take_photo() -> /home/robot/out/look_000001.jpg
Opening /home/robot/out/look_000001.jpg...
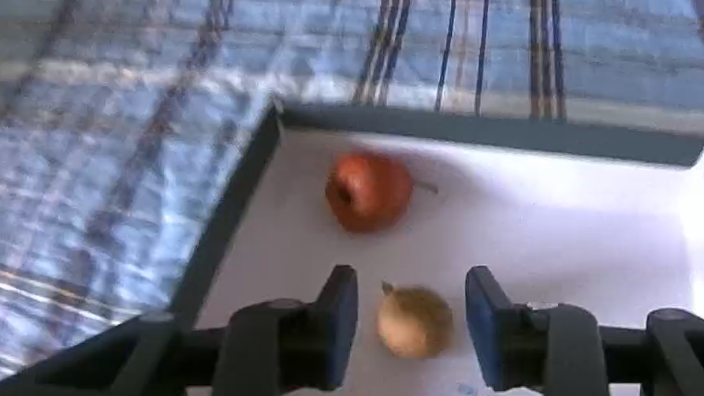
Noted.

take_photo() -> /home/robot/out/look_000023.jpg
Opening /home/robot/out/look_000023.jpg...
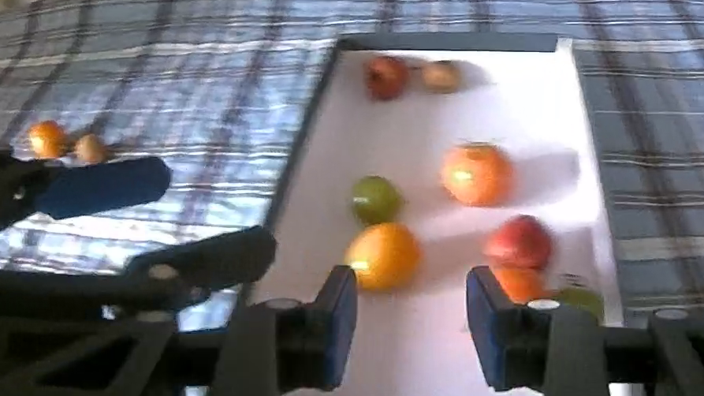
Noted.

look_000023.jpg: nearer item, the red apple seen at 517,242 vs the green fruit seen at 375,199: red apple
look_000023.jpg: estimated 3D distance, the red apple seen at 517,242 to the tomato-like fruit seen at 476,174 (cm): 5.7
